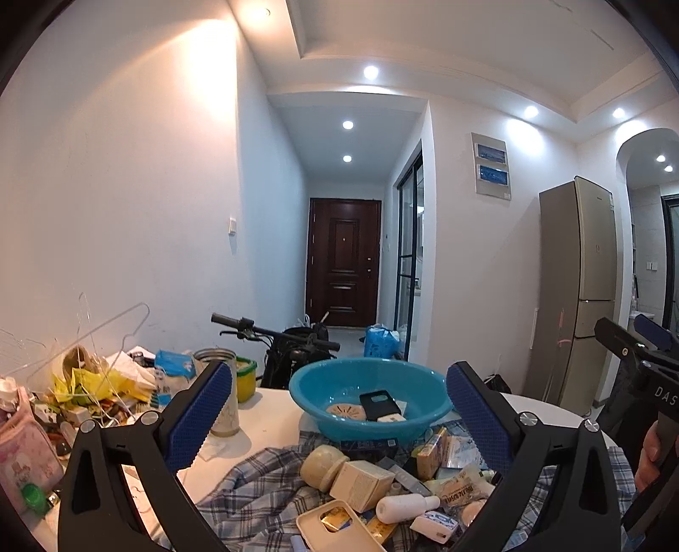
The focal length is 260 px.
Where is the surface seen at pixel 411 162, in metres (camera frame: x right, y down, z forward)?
(0.735, -1.254, 2.358)

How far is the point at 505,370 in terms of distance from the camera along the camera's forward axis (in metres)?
1.651

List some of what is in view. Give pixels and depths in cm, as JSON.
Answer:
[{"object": "plaid cloth", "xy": [254, 488], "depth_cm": 27.7}, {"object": "blue basin", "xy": [369, 378], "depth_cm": 64.5}, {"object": "black phone case", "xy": [379, 405], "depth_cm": 54.4}]

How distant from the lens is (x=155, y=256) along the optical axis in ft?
2.472

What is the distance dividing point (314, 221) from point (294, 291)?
1.450 metres

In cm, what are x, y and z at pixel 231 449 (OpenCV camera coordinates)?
(-19.4, 29.3, 37.7)

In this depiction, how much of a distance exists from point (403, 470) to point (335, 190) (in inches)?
166.56

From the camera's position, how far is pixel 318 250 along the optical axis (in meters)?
4.241

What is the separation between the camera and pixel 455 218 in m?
1.584

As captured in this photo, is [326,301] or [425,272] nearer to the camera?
[425,272]

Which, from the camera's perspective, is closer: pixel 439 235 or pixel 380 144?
pixel 439 235

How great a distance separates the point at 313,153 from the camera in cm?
291.0

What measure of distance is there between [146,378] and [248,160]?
4.826 ft

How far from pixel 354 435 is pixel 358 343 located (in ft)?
10.468

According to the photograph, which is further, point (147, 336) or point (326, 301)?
point (326, 301)

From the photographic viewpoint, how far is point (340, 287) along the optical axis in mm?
4285

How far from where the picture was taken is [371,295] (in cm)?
427.6

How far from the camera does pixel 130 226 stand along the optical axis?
1.977 ft
